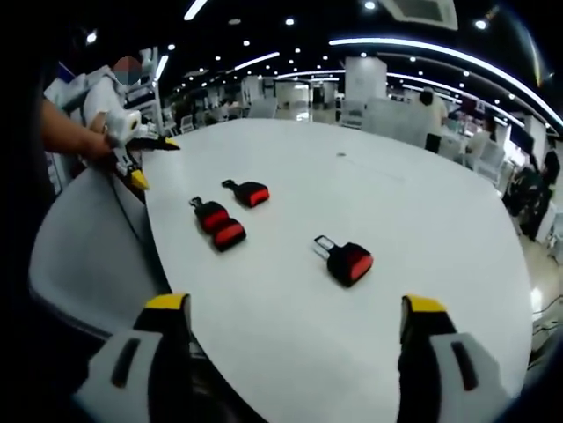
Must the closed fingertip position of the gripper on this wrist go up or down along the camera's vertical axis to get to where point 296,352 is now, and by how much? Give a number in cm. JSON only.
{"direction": "down", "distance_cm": 7.7}

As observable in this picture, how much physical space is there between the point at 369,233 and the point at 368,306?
0.448ft

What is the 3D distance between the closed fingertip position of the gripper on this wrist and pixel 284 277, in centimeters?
11.0

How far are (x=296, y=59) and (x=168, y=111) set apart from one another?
15.047ft

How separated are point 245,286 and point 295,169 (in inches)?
14.77

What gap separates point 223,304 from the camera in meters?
0.200

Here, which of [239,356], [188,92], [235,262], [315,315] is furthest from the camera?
[188,92]

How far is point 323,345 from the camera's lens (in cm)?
15.7

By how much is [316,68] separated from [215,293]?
6854 mm

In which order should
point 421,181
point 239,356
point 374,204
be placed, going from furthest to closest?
point 421,181 → point 374,204 → point 239,356

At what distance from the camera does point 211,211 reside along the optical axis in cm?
30.7

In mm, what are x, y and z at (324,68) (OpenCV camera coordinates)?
(1214, -4889, 4669)

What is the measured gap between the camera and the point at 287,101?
4.991 m

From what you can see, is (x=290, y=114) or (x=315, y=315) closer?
(x=315, y=315)

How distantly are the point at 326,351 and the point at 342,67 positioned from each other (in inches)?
265.09

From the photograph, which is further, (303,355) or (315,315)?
(315,315)

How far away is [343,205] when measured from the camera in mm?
359

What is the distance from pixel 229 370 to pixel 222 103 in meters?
6.437

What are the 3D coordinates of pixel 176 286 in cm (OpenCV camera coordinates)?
(-15.7, 10.1, 21.5)

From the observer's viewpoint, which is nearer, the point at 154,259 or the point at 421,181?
the point at 154,259

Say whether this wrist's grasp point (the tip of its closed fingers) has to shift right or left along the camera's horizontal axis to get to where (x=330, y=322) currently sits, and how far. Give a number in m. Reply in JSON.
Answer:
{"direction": "right", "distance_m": 0.043}

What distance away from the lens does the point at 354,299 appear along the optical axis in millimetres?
200

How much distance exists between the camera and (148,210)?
0.382 metres

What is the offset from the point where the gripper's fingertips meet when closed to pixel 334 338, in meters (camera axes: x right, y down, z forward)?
(0.046, 0.069, 0.036)

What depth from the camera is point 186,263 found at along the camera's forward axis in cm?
25.2

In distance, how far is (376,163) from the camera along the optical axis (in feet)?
1.832

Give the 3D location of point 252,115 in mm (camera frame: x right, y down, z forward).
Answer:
(-398, -1126, 1844)
